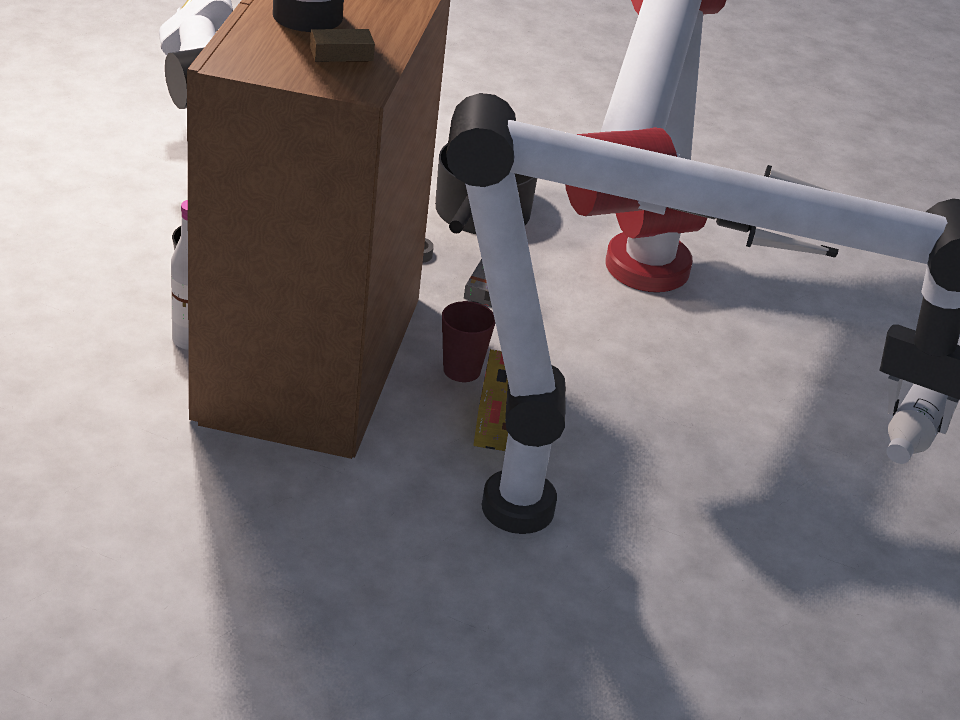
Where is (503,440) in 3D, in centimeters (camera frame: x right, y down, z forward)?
(3.3, 11.2, 215.0)

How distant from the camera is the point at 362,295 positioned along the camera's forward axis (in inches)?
76.68

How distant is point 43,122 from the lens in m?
2.72

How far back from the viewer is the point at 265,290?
197.3 cm

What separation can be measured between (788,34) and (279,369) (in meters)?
1.76

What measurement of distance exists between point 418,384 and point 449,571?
14.82 inches

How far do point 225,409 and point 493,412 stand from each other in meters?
0.36

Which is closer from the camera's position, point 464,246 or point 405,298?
point 405,298

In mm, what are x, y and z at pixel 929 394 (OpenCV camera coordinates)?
(562, 43, 1937)

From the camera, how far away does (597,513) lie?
6.832 feet

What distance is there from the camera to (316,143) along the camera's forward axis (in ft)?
6.00

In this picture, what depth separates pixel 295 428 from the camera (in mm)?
2101

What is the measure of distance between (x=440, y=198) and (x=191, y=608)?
3.186 feet

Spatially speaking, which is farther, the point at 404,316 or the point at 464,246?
the point at 464,246

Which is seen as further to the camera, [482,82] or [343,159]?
[482,82]

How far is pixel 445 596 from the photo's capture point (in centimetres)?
193.2

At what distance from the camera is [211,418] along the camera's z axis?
2120mm
